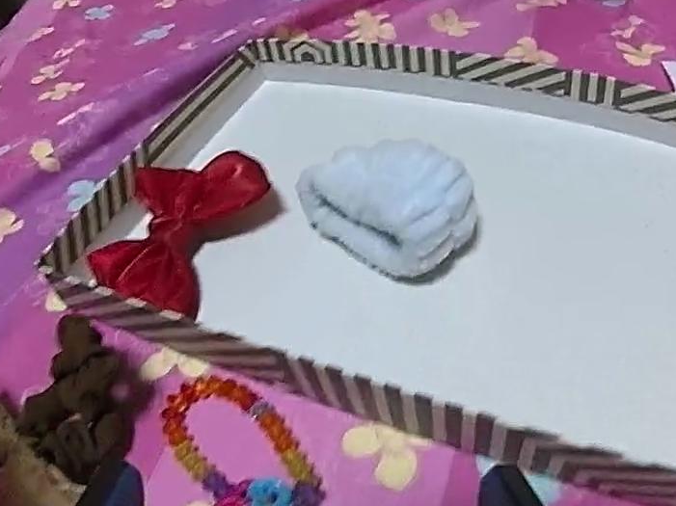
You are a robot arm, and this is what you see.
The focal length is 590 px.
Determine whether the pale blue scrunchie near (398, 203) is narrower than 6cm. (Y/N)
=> N
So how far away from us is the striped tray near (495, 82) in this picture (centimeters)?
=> around 32.4cm
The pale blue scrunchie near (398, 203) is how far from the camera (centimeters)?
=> around 25.0cm
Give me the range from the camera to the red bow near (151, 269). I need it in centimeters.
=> around 28.3cm
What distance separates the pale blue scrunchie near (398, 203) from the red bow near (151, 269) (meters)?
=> around 0.123m
